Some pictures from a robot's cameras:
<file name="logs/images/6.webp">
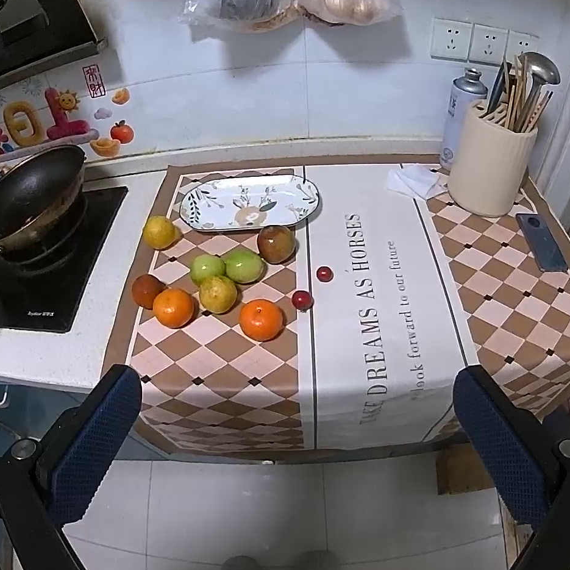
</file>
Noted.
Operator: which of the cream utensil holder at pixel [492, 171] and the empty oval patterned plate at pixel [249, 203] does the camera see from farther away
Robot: The empty oval patterned plate
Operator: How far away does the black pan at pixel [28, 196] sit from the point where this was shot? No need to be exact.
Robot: 29 inches
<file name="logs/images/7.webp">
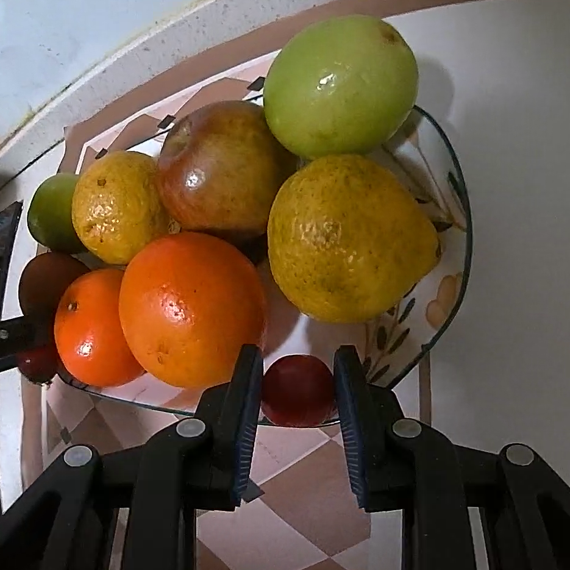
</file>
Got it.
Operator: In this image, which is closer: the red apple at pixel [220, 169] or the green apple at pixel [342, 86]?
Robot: The green apple
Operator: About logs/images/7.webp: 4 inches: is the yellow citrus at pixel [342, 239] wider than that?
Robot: No
